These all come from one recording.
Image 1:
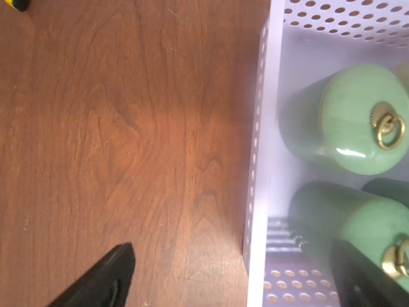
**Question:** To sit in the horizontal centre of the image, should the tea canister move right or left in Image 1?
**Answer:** left

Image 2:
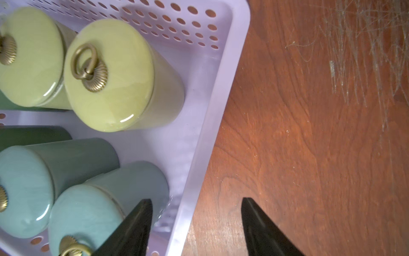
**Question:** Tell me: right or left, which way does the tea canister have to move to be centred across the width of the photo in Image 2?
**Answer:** right

